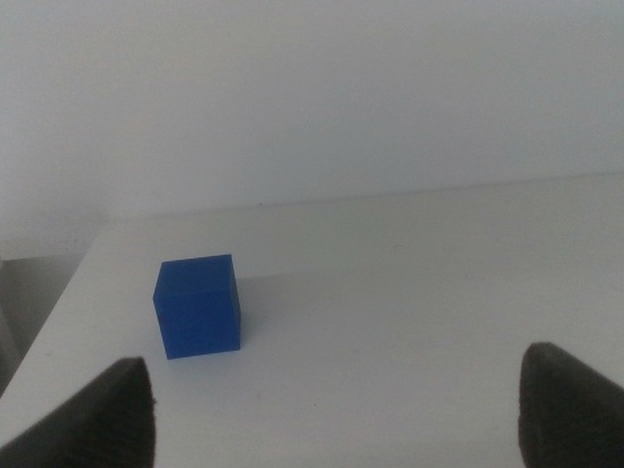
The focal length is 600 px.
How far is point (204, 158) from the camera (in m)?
0.619
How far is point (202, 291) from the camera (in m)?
0.398
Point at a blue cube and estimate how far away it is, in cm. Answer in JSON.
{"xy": [196, 304], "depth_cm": 40.1}
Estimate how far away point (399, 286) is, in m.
0.484
